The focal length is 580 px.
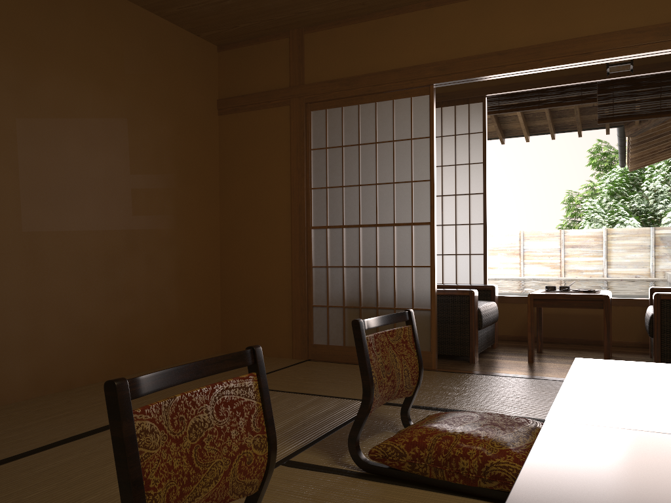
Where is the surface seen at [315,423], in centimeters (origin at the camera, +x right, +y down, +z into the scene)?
(-9, 74, 270)

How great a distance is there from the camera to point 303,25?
4.33m

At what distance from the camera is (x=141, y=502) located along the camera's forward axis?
3.48 ft

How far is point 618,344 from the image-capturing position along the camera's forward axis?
495 cm

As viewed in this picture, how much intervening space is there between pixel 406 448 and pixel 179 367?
100 centimetres

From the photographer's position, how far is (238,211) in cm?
465

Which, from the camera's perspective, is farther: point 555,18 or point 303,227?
point 303,227

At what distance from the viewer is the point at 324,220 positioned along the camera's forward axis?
27.2 feet

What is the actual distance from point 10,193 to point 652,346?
416 cm

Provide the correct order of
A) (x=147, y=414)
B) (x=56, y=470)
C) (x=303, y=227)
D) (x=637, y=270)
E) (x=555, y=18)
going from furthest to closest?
1. (x=637, y=270)
2. (x=303, y=227)
3. (x=555, y=18)
4. (x=56, y=470)
5. (x=147, y=414)

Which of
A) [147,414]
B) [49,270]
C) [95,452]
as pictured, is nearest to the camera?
[147,414]

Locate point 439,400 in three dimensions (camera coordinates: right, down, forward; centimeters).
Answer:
(56, 74, 311)

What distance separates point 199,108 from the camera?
4.52 metres

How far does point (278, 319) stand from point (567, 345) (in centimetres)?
250

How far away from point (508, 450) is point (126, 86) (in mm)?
3309

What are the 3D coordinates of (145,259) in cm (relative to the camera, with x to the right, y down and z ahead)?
(-131, -3, 401)

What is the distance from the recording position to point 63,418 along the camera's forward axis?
9.22 ft

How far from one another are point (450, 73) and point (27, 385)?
320 cm

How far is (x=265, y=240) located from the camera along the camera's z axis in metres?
4.55

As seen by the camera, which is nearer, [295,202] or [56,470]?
[56,470]

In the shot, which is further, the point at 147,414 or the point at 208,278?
the point at 208,278

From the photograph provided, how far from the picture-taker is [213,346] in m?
4.66

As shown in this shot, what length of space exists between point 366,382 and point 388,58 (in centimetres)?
274
